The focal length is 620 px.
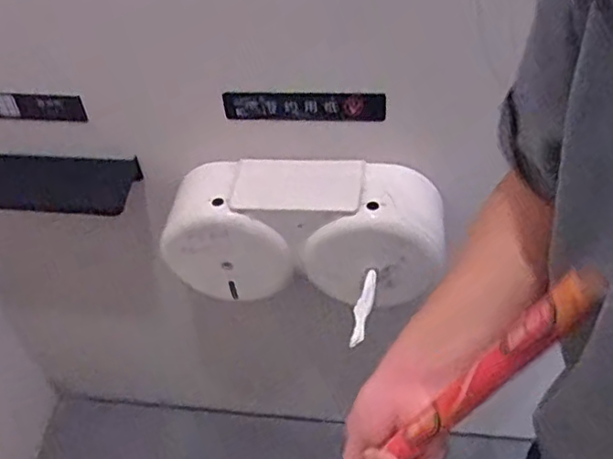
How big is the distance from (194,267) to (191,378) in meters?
0.572

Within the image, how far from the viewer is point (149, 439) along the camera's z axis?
127.9cm

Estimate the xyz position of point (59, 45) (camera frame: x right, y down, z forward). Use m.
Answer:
(-0.268, -0.200, 0.674)

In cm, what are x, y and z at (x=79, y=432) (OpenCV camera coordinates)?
(-44.6, 39.7, 122.2)

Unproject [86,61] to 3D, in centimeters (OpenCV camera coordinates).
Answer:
(-25.1, -19.1, 71.0)

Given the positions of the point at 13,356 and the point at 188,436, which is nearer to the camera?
the point at 13,356

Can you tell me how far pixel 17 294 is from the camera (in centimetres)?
108.5

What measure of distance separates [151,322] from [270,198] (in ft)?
2.043

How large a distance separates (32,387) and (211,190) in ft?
2.094

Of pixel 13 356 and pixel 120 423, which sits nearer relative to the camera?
pixel 13 356

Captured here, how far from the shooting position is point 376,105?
72.0 centimetres

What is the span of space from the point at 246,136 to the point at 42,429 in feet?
2.532

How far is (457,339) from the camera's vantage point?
449 millimetres

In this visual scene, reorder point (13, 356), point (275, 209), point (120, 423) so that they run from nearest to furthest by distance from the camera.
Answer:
point (275, 209) → point (13, 356) → point (120, 423)

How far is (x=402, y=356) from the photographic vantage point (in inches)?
18.35

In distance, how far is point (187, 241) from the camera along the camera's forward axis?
79.0 cm

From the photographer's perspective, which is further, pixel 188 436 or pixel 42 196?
pixel 188 436

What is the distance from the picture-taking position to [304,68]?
683 millimetres

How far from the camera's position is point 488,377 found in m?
0.369

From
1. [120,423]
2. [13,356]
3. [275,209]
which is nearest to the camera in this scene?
[275,209]

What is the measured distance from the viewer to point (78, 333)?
46.77 inches

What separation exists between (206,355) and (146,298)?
0.184m

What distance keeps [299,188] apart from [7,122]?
379 millimetres
